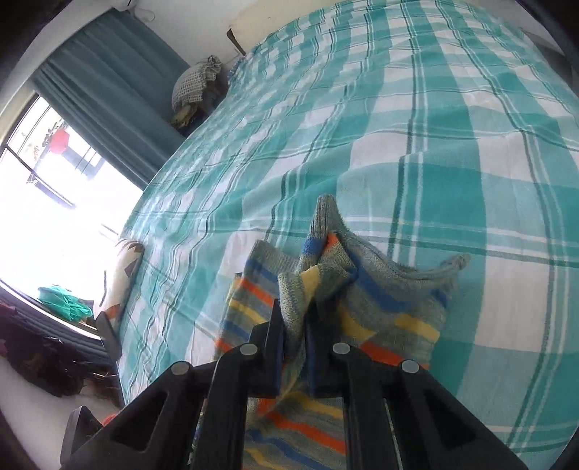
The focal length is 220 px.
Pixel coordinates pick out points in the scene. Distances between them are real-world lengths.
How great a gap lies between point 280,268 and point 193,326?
18.5 cm

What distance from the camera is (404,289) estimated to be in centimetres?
12.0

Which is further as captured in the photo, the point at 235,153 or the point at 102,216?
the point at 102,216

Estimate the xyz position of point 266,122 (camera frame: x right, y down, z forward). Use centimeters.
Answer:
(-7.3, -35.5, 55.3)

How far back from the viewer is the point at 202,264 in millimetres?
373

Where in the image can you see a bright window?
[54, 173]

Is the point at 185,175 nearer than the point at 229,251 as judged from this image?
No

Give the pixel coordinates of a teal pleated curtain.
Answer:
(108,83)

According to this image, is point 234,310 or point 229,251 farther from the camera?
point 229,251

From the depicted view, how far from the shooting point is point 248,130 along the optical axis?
1.945 ft

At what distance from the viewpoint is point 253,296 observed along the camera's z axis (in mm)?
257

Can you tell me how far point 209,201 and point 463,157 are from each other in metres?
0.480

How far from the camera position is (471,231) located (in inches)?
6.13

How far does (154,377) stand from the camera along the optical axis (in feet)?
1.051

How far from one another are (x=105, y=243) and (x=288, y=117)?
216.2 cm

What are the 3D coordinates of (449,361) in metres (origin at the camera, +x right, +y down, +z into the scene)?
(0.122, 0.088, 0.126)

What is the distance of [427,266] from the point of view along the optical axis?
0.555 ft

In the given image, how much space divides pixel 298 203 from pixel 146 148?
73.98 inches

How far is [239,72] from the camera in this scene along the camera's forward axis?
4.075ft
